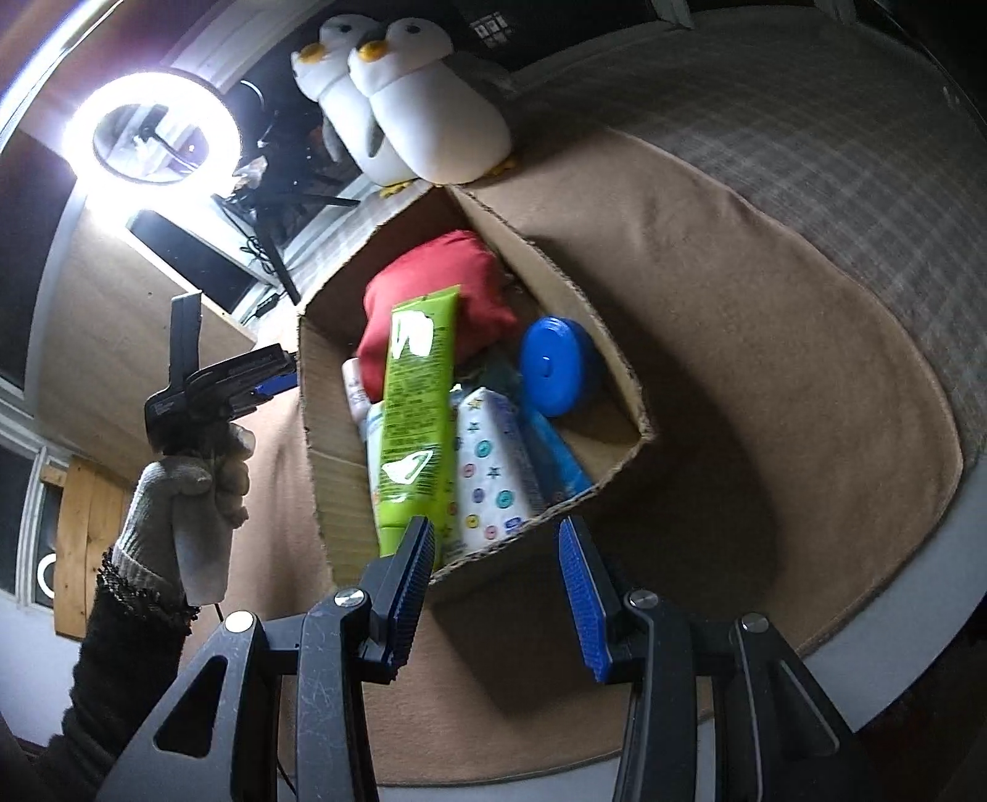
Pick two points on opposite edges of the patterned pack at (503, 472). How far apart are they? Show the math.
Real span ≈ 3.7 cm
Edges: (457, 471), (535, 473)
Span in pixels = √((535 - 457)² + (473 - 471)²) = 78 px
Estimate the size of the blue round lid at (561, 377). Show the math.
Real span ≈ 4.9 cm
Edges: (549, 316), (569, 412)
Span in pixels = √((569 - 549)² + (412 - 316)²) = 98 px
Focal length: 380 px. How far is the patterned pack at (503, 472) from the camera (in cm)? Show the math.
Depth = focal length × real span / span in pixels = 380 × 3.7 / 78 = 18.0 cm
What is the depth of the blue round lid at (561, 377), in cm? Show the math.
Depth = focal length × real span / span in pixels = 380 × 4.9 / 98 = 19.0 cm
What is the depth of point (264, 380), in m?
0.265
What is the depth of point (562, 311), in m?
0.200
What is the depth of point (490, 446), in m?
0.176
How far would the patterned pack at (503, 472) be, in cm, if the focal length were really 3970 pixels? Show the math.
Depth = focal length × real span / span in pixels = 3970 × 3.7 / 78 = 188.3 cm
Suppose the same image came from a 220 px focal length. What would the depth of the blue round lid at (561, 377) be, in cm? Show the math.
Depth = focal length × real span / span in pixels = 220 × 4.9 / 98 = 11.0 cm
